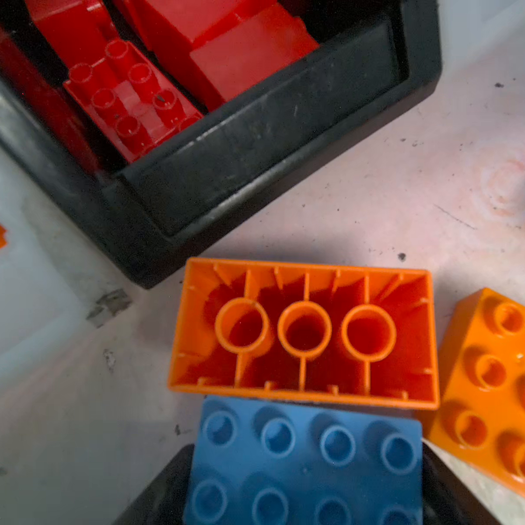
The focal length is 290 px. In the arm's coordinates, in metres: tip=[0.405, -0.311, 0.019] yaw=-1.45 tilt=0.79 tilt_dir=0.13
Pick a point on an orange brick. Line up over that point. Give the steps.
Orange brick: pixel (509, 356)
Spot straight below the gripper: (303, 444)
Gap right in the picture ≈ 0.062 m
Gap up in the picture ≈ 0.026 m
Picture right, in the arm's axes = (cos(yaw), sin(yaw)) = (cos(-1.45), sin(-1.45)) = (0.121, -0.993)
Picture up, in the arm's axes = (-sin(yaw), cos(yaw)) = (0.993, 0.121)
Move = gap right × picture right + gap up × picture up = 0.062 × (0.121, -0.993) + 0.026 × (0.993, 0.121) = (0.033, -0.058) m
New position = tip + move = (0.405, -0.311) + (0.033, -0.058) = (0.438, -0.369) m
Length of the move = √(0.033² + (-0.058)²) = 0.067 m
Lined up before moving (within 0.02 m)? 0.067 ≥ 0.02, so no
